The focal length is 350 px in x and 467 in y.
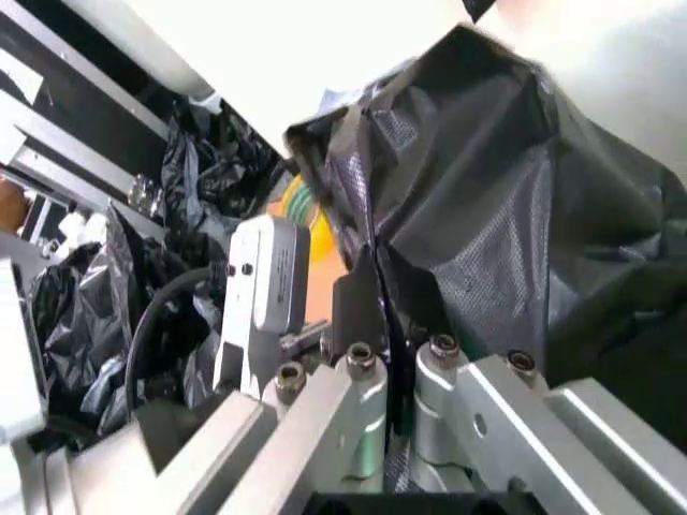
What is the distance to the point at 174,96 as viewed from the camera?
998mm

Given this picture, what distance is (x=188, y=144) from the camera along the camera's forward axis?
0.944 m

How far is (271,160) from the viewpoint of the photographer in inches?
31.36

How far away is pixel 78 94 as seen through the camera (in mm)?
820

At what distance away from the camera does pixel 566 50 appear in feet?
1.308

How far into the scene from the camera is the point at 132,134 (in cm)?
91.1

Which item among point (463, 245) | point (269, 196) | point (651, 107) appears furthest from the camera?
point (269, 196)

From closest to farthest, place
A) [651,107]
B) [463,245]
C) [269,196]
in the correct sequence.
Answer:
1. [463,245]
2. [651,107]
3. [269,196]

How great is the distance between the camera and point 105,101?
860 mm

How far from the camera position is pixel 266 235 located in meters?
0.156

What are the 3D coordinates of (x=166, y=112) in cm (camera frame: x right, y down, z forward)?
(-49.1, -31.6, 99.0)

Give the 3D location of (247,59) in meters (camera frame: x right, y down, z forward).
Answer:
(-0.141, -0.231, 0.534)

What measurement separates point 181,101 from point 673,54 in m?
1.024

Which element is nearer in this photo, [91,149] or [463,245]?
[463,245]

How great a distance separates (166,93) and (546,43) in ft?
3.132

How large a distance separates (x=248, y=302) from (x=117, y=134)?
3.062ft

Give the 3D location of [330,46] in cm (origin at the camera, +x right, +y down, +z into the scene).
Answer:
(-1.2, -21.8, 47.5)

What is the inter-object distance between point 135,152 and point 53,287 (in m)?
0.314

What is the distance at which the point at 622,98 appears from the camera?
0.403 m

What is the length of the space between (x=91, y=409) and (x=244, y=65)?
588mm

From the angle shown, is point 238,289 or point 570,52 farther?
point 570,52

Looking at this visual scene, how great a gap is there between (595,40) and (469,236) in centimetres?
38.0

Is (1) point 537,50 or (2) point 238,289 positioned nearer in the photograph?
(2) point 238,289
